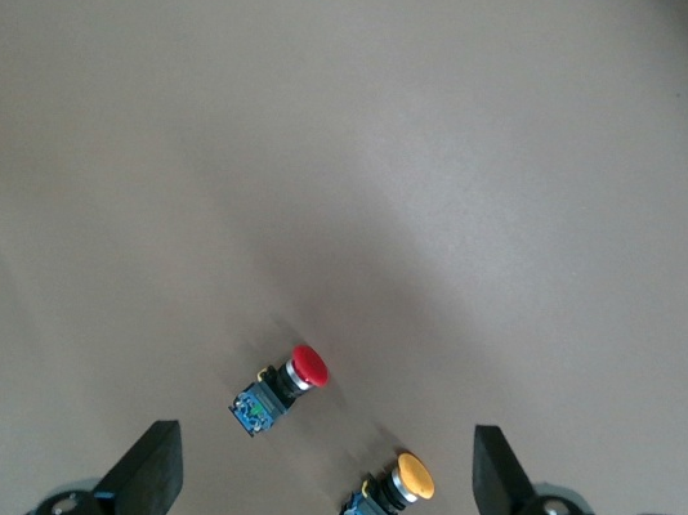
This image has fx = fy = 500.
<question>If a reach ended at the yellow-capped button at <415, 475> instead of the red-capped button at <308, 363>, which way must the arm go to fix it, left or right?</question>
<answer>Left.</answer>
<question>After rotating the image 180 degrees, is the red-capped button at <308, 363> on the right or left of the yellow-capped button at <415, 475>?</question>
<answer>Right.</answer>
